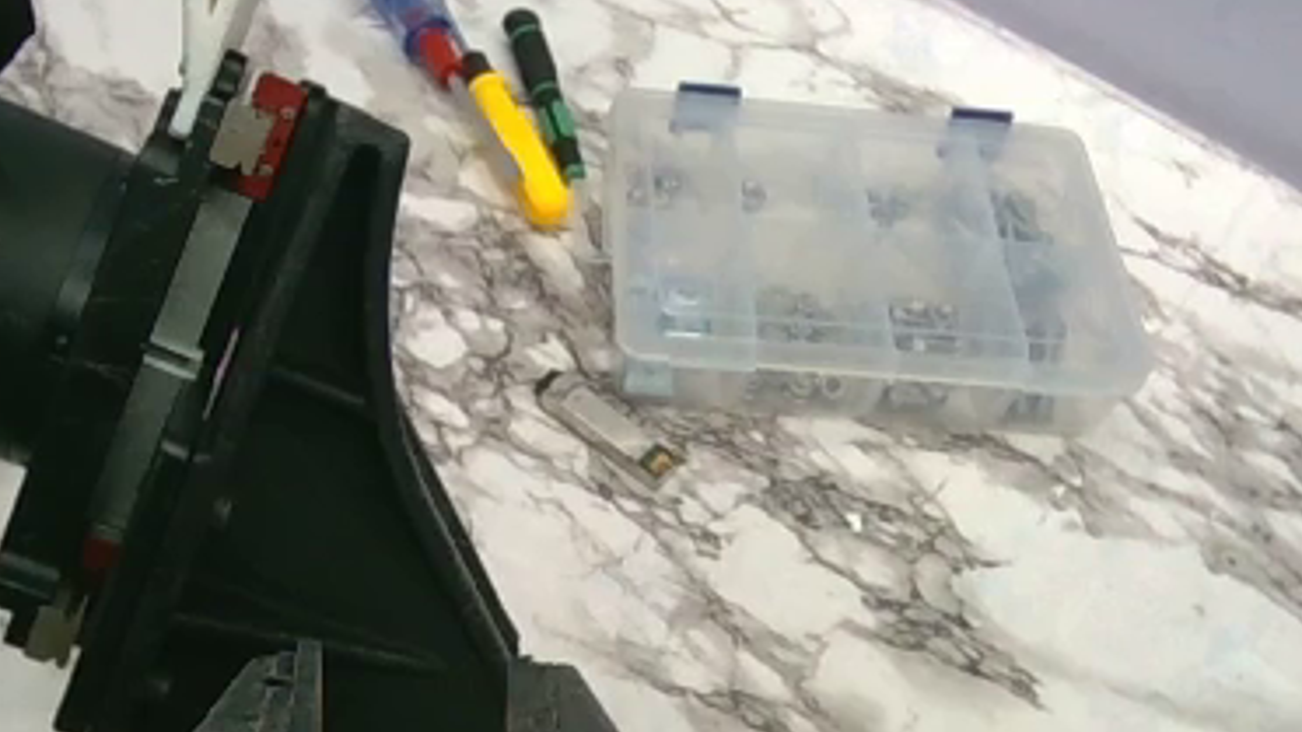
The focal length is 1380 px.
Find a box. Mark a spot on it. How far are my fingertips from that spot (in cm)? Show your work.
Where the fingertips would meet: pixel (432, 702), depth ≈ 14.9 cm
Box: pixel (890, 267), depth ≈ 52.1 cm
Ahead = object depth − fingertip depth = 52.1 − 14.9 = 37.2 cm
Right of the fingertips ≈ 15.9 cm
Down from the fingertips ≈ -11.6 cm
Distance = √(ahead² + right² + down²) = √(37.2² + 15.9² + (-11.6)²) = 42.1 cm
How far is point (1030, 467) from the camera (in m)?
0.53
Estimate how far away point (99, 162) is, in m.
0.21
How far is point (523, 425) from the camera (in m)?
0.52
